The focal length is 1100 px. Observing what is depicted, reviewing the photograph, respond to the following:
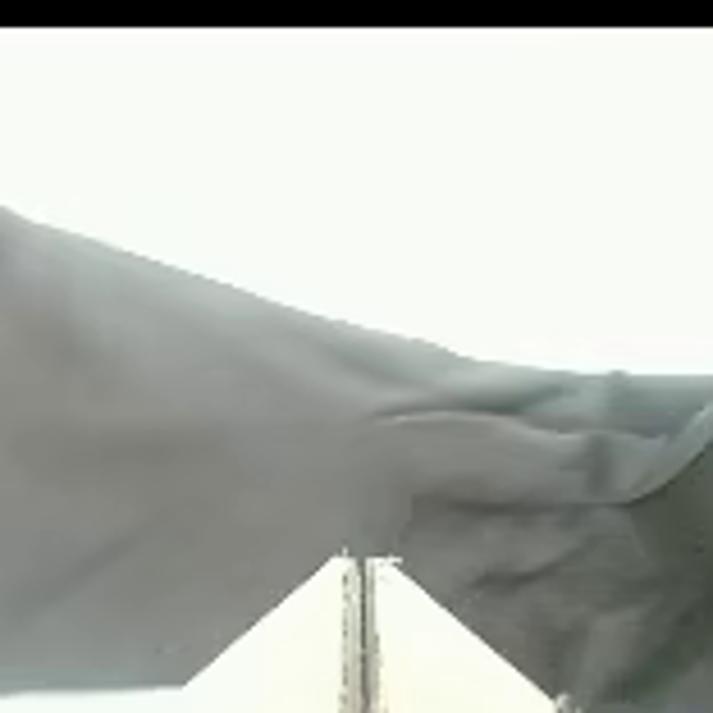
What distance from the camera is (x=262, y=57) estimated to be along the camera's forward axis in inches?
15.46

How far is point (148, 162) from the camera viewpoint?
1.201ft

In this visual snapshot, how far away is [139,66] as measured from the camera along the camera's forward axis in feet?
1.203

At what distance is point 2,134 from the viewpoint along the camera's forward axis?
13.33 inches

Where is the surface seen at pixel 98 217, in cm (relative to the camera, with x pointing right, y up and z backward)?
(-8.2, 4.4, -35.5)

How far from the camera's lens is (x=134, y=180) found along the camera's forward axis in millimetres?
363

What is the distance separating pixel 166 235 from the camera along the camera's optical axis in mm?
369

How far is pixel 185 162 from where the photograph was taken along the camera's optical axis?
0.374m

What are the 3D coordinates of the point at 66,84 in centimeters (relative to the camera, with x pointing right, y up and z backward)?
(-9.1, 8.5, -35.2)

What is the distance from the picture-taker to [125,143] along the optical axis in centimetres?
36.2

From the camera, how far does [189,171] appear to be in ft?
1.230
